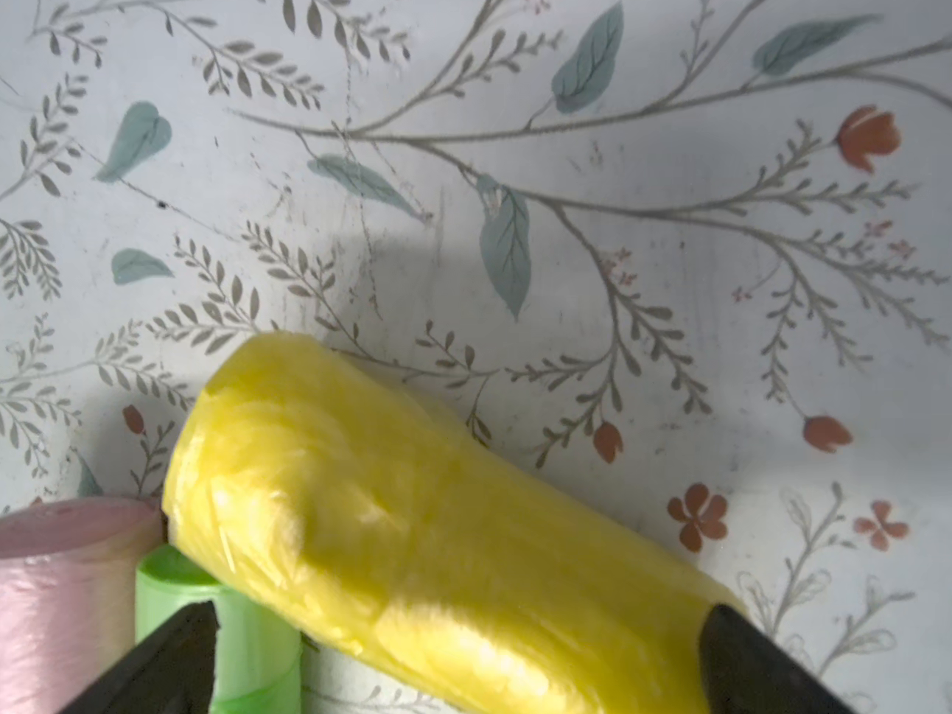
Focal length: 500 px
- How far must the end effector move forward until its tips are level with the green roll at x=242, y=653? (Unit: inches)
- about 0.6 in
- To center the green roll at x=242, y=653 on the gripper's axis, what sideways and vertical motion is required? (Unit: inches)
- left 2.2 in, down 1.2 in
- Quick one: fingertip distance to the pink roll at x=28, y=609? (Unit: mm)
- about 109 mm
